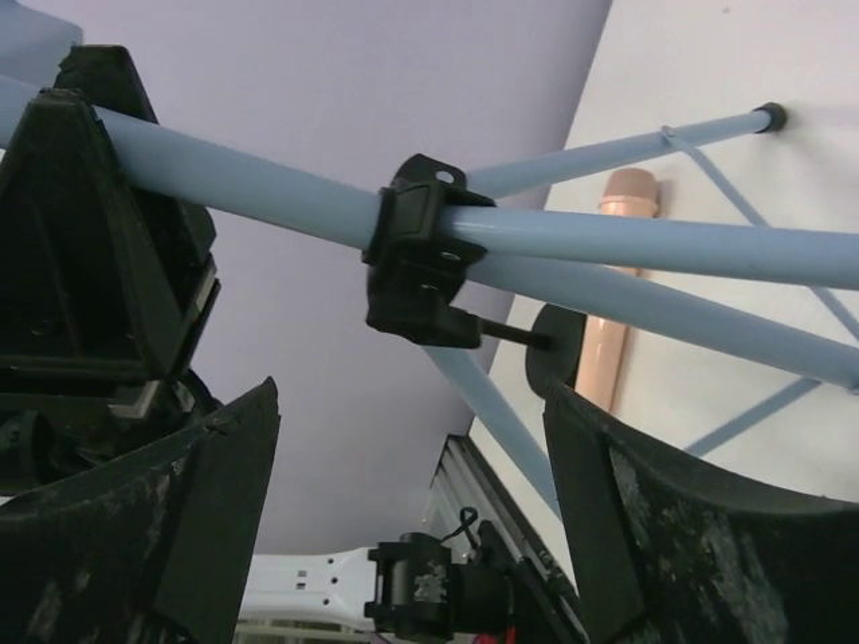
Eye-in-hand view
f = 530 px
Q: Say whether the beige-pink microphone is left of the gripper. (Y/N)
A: N
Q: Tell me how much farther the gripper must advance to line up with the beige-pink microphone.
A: 28.6 cm
